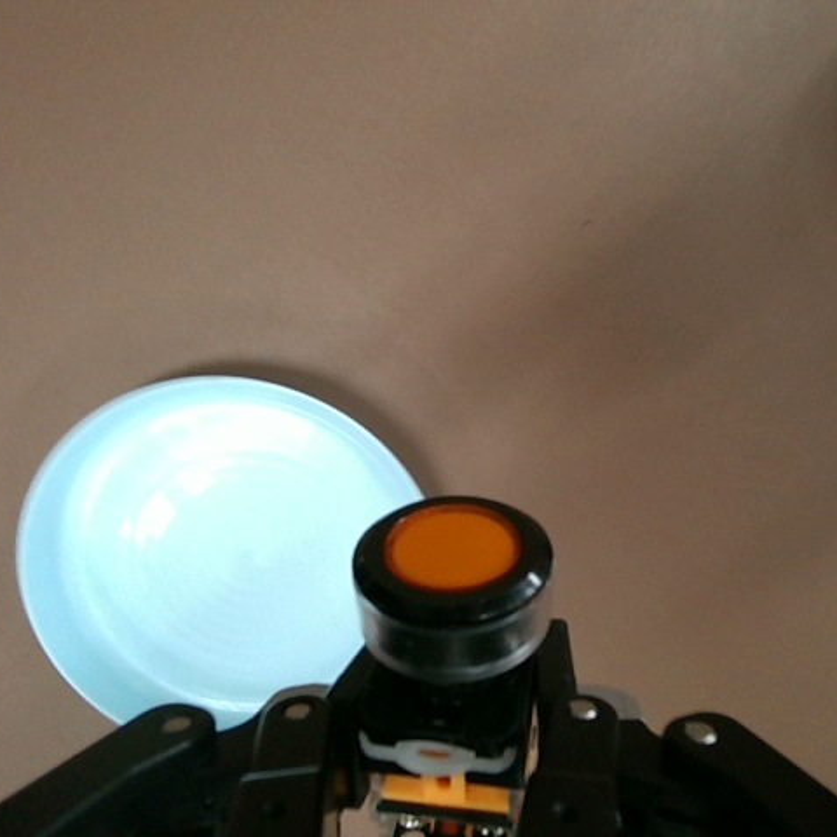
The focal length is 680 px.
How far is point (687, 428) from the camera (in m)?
0.321
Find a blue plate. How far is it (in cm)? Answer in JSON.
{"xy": [192, 543], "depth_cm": 30.9}
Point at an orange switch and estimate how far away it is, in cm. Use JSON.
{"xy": [454, 585], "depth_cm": 11.6}
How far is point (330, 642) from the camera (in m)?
0.326
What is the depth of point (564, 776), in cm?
9.3
